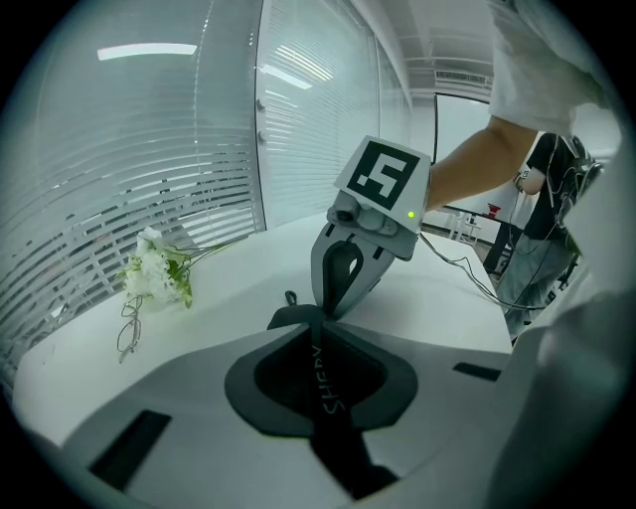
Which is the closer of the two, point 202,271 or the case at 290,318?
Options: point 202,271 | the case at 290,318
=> the case at 290,318
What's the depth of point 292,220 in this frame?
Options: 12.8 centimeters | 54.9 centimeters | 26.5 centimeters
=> 54.9 centimeters
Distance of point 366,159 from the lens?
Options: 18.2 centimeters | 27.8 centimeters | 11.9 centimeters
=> 11.9 centimeters
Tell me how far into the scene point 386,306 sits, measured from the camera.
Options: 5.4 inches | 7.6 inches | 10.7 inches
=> 7.6 inches
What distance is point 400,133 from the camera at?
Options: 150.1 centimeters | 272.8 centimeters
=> 150.1 centimeters
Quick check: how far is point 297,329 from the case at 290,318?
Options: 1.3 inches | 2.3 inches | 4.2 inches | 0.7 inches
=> 1.3 inches
